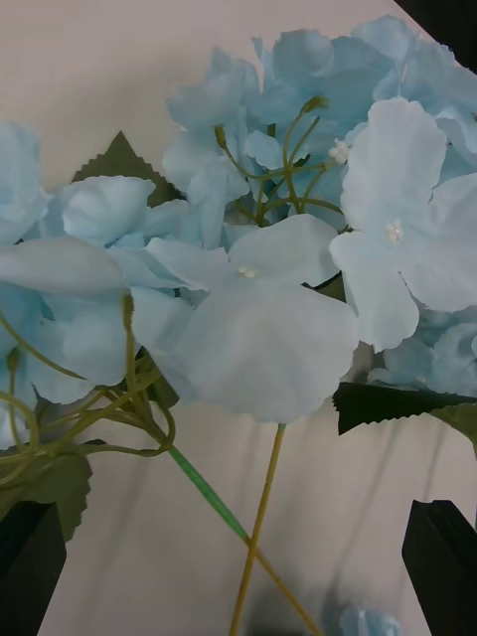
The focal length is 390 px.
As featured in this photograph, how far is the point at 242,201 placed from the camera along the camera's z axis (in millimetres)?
184

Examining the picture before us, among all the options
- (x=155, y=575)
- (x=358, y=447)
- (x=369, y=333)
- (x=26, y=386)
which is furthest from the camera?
(x=358, y=447)

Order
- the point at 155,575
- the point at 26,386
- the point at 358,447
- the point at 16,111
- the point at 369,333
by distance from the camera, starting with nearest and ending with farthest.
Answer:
1. the point at 369,333
2. the point at 26,386
3. the point at 16,111
4. the point at 155,575
5. the point at 358,447

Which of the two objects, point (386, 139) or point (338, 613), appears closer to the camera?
point (386, 139)

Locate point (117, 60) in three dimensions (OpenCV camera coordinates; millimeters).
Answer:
(-52, -114, 169)

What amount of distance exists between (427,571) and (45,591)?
0.098 m

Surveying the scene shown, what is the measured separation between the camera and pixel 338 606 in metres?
0.248

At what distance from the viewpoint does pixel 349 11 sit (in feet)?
0.741

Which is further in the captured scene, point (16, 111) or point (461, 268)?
point (16, 111)

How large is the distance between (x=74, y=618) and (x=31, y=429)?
0.128 meters

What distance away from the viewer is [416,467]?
27.5cm

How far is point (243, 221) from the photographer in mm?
190

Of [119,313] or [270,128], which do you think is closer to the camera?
[119,313]

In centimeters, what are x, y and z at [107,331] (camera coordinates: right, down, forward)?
(-3.5, 0.4, 10.5)

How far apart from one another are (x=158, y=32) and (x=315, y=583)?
0.313 meters

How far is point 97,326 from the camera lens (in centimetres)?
10.5

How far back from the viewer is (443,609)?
0.092 meters

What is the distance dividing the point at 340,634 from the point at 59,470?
21.6cm

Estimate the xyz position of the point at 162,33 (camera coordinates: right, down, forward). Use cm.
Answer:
(-3.4, -13.2, 17.8)

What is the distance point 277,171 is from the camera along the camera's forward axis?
158 mm

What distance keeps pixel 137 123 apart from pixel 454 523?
0.614ft

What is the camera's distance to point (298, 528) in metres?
0.229

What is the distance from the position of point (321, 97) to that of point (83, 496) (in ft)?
0.629
